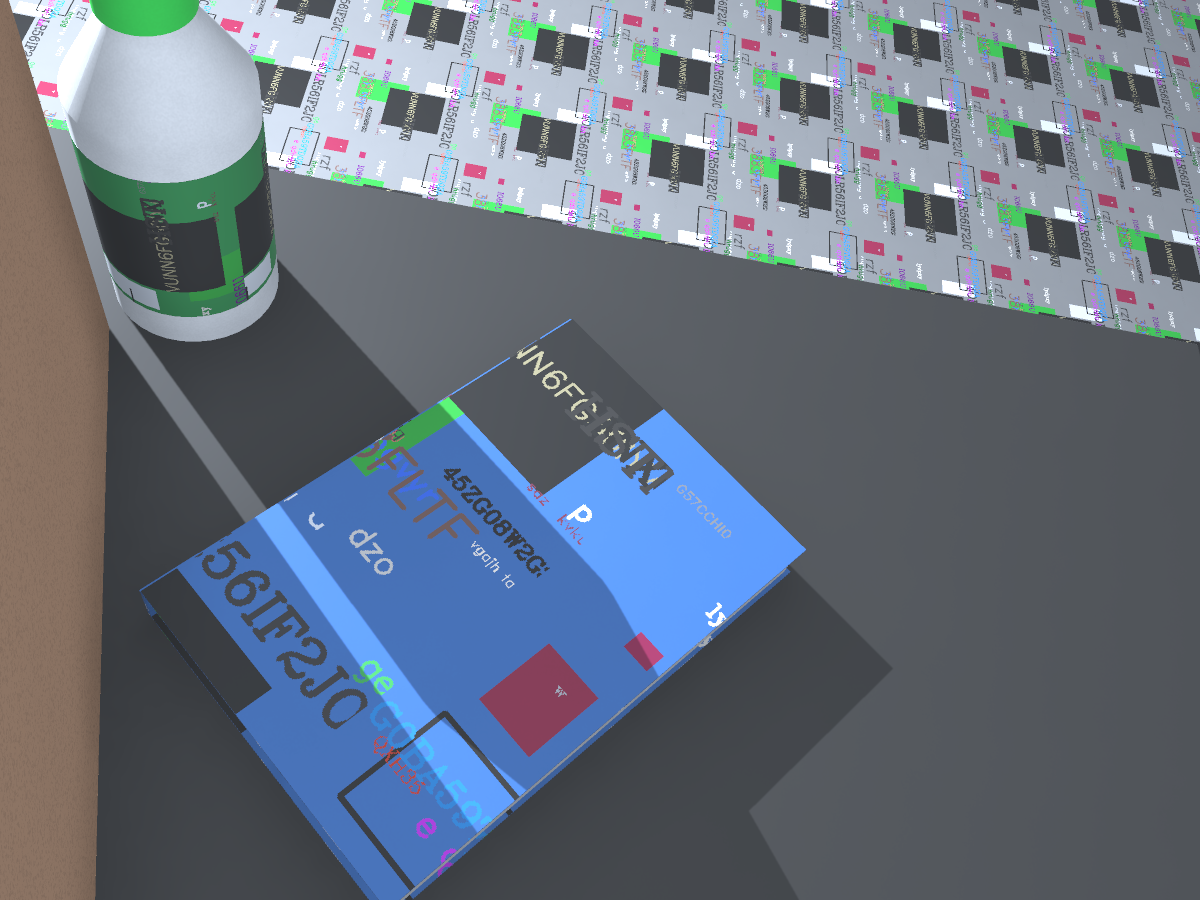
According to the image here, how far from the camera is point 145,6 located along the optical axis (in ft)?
1.069

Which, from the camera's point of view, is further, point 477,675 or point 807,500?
point 807,500

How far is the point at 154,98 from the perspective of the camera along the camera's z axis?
345mm

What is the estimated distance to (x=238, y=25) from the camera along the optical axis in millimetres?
1560

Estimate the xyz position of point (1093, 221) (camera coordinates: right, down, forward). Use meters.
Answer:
(0.695, -0.322, 1.646)

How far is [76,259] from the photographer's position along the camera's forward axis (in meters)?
0.376

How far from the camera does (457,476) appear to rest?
0.400 meters

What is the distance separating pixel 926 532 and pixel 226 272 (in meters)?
0.273

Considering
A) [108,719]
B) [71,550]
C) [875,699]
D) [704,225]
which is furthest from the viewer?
[704,225]

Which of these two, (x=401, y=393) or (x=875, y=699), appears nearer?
(x=875, y=699)

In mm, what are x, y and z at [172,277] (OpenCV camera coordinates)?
(-147, -59, 401)

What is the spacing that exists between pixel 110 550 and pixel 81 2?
4.602ft

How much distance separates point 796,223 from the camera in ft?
5.069

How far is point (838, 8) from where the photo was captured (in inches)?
70.83

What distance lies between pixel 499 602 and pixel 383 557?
0.041m

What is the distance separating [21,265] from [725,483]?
9.20 inches

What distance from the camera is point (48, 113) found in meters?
1.426
